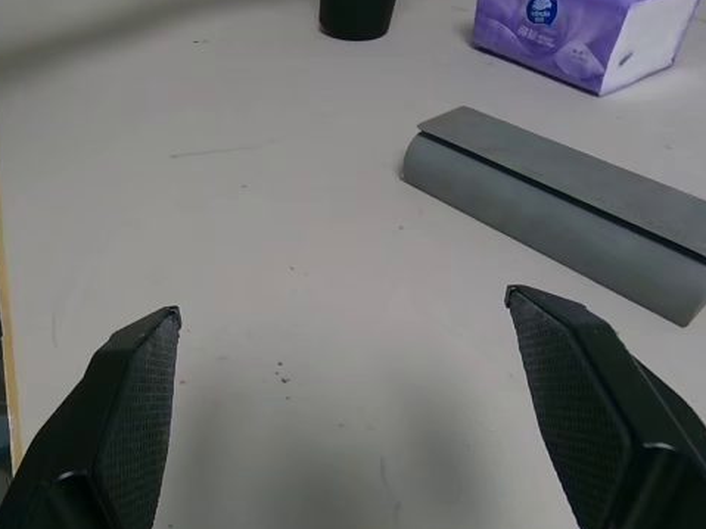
Question: distance camera the spot at (105, 392)
Answer: The spot at (105, 392) sits about 9.1 cm away.

Question: Estimate the distance from the camera to the spot at (252, 16).
Answer: It's 54.4 cm away.

Question: What is the distance between the camera and the spot at (562, 22)?
Answer: Its depth is about 42.0 cm.

Question: Say the depth of the spot at (669, 235).
Answer: 24.7 cm.

